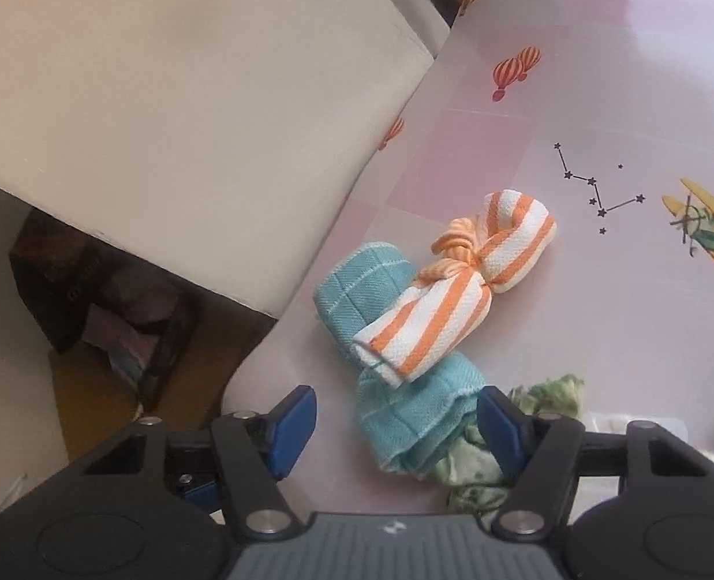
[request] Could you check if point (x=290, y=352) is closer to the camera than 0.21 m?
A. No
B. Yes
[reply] A. No
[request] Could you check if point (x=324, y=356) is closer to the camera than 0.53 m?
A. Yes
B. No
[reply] A. Yes
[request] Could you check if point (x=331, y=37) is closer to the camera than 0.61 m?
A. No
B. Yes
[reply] B. Yes
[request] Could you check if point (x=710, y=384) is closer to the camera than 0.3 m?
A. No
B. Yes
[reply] B. Yes
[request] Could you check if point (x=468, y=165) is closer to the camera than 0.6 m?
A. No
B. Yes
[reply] B. Yes
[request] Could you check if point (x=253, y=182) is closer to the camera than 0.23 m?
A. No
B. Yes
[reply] A. No
